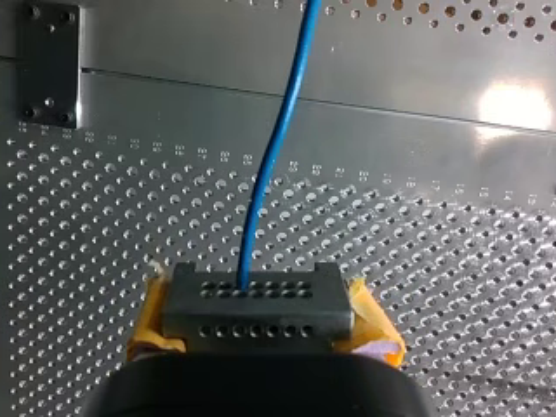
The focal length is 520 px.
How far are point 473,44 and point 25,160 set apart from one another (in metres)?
0.388

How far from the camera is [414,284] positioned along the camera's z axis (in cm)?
47.6

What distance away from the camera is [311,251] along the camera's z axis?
474mm

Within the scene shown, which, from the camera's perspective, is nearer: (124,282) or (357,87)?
(357,87)

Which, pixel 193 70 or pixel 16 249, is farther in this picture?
pixel 16 249

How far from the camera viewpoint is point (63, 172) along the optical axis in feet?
1.512

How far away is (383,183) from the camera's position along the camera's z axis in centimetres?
45.2

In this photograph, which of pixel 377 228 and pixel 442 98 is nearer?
pixel 442 98

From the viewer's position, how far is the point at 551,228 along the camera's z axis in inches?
18.05

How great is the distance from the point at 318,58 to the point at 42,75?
231 mm

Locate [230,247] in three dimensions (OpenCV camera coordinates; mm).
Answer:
(-44, 36, 474)

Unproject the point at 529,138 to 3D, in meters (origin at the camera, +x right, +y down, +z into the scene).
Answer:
(0.202, -0.056, 0.438)

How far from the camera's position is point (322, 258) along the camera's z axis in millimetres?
473

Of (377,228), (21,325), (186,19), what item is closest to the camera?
(186,19)

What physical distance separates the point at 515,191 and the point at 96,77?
363 mm

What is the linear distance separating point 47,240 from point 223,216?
169mm

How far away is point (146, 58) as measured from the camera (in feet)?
1.416

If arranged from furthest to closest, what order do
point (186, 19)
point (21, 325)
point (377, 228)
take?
point (21, 325)
point (377, 228)
point (186, 19)

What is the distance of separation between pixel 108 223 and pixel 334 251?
8.17 inches

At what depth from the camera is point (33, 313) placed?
50.1cm

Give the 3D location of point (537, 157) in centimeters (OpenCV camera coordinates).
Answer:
(21.1, -4.1, 44.2)

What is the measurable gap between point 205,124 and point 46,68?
141 mm

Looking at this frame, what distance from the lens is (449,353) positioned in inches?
19.47
